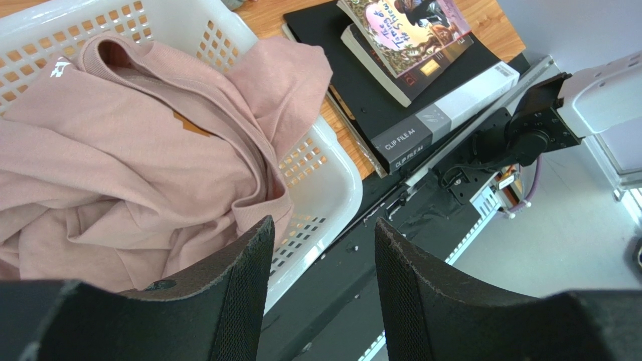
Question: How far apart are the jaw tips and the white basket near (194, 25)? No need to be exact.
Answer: approx. 25 cm

